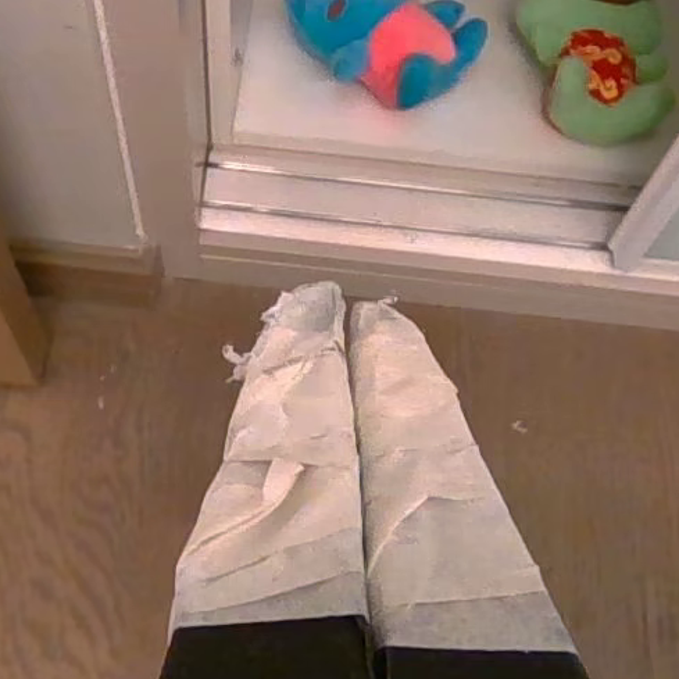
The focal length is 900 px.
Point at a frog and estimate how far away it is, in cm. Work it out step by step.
Position in the image: (586, 6)
Edge pixels: (537, 58), (661, 27)
Size in the image = √((661 - 537)² + (58 - 27)²) = 128 px
Real size ≈ 11.4 cm
Depth = focal length · real size / size in the image = 900 · 11.4 / 128 = 80.2 cm
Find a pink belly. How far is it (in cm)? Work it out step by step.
Position in the image: (407, 34)
Edge pixels: (368, 89), (437, 20)
Size in the image = √((437 - 368)² + (89 - 20)²) = 98 px
Real size ≈ 8.3 cm
Depth = focal length · real size / size in the image = 900 · 8.3 / 98 = 76.2 cm
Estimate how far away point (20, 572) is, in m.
0.735
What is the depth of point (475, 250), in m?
0.792
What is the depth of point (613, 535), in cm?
75.6
